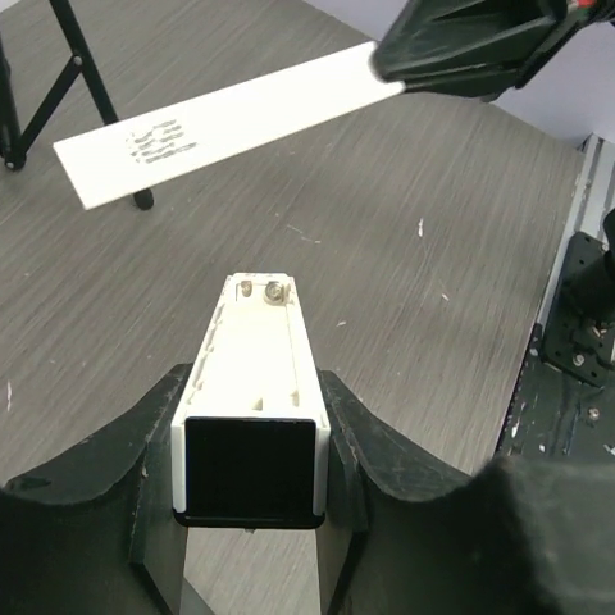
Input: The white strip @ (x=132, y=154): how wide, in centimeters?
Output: Around 2.7 cm
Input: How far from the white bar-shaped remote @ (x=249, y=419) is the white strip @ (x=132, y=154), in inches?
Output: Around 5.6 in
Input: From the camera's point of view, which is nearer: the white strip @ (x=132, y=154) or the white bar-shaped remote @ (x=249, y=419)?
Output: The white bar-shaped remote
